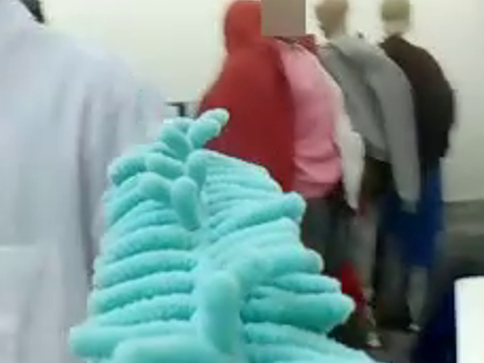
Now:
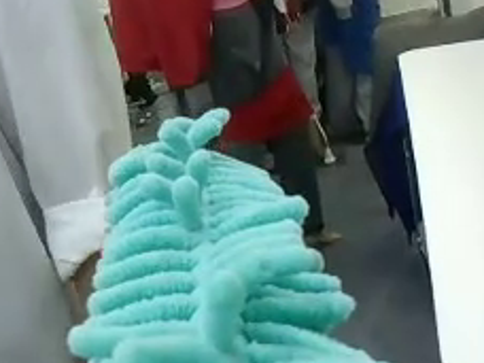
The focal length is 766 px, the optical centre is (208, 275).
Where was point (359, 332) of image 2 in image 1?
out of view
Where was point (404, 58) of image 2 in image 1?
[460, 284]
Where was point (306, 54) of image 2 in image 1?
[367, 237]
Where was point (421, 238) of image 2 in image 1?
out of view
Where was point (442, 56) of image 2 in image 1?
out of view
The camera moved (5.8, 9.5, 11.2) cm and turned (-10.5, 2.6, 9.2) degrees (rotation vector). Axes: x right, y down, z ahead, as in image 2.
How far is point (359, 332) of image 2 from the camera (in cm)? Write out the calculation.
In image 1: out of view, so can't triangulate
Estimated depth: about 212.2 cm
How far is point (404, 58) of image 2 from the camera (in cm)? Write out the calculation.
In image 1: (460, 284)
Lens distortion: too large to triangulate
Estimated depth: about 145.2 cm
